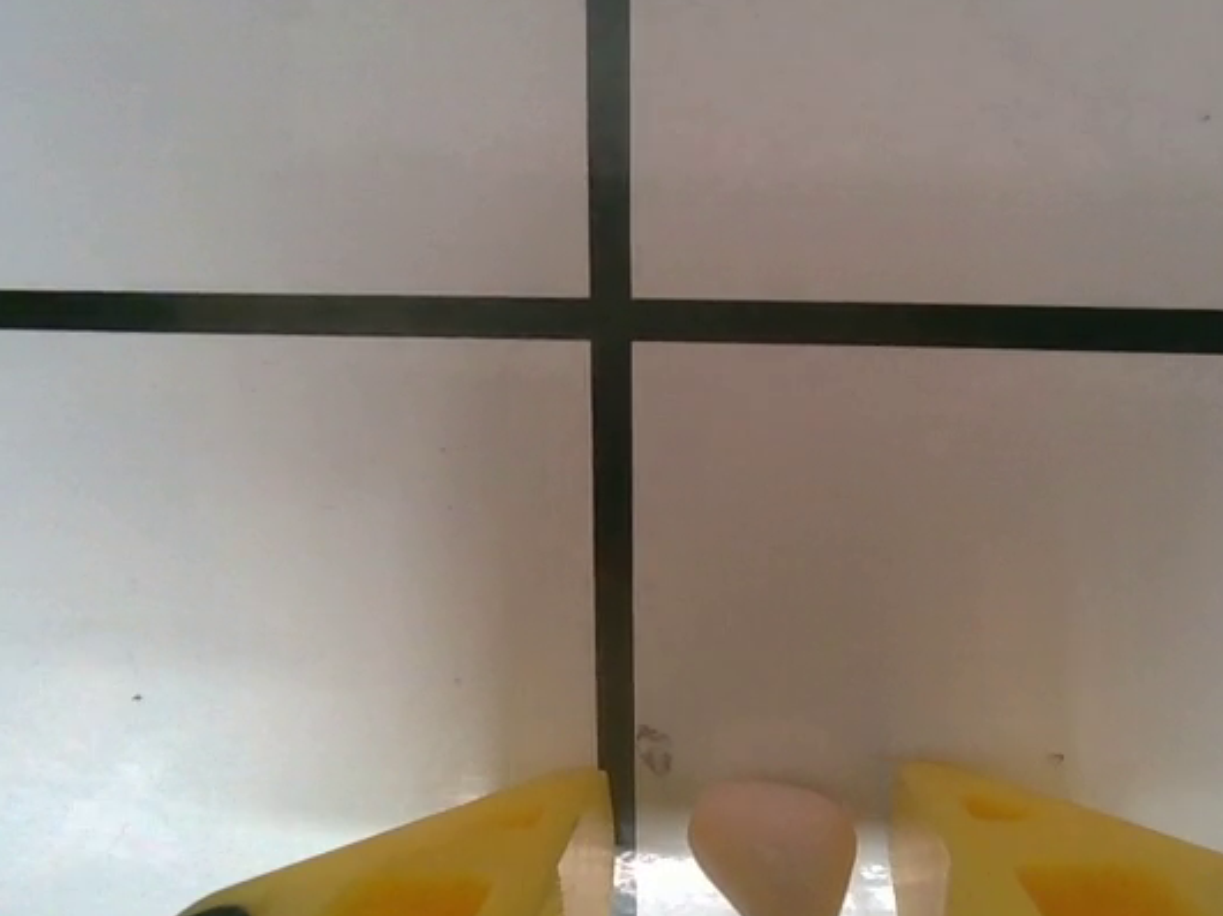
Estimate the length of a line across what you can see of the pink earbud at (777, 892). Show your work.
Real size ≈ 1.5 cm
Edges: (701, 868), (840, 912)
Apparent size = √((840 − 701)² + (912 − 868)²) = 146 px
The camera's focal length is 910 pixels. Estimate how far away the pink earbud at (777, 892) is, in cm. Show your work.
Depth = focal length × real size ÷ apparent size = 910 × 1.5 ÷ 146 = 9.3 cm
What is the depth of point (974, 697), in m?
0.091
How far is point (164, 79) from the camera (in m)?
0.086
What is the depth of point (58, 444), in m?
0.094
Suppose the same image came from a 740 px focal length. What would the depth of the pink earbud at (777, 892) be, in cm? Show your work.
Depth = focal length × real size ÷ apparent size = 740 × 1.5 ÷ 146 = 7.6 cm
